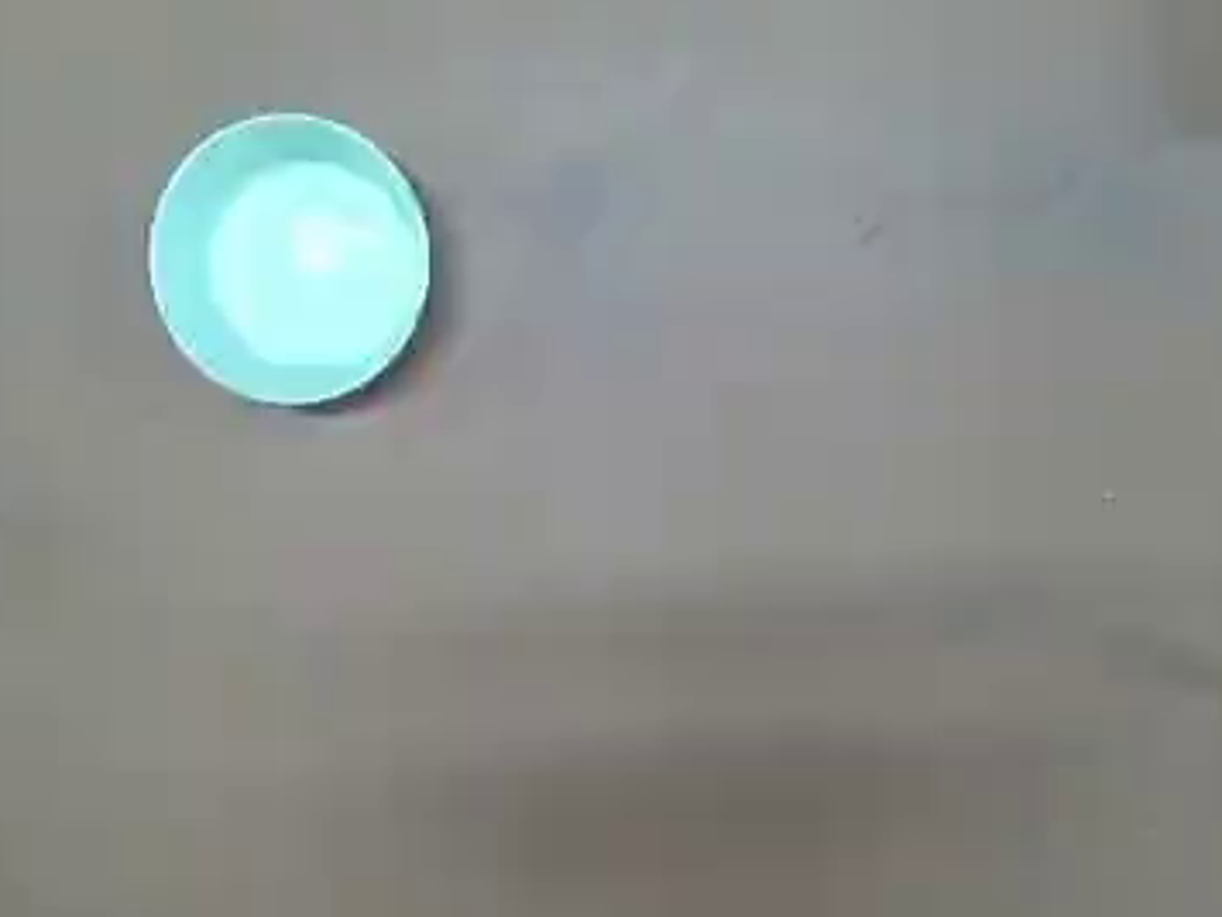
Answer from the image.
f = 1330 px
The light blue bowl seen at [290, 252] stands 3.4 centimetres high.
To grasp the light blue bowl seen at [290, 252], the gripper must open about 11.7 centimetres.
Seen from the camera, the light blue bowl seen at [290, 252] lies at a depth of 59.5 centimetres.
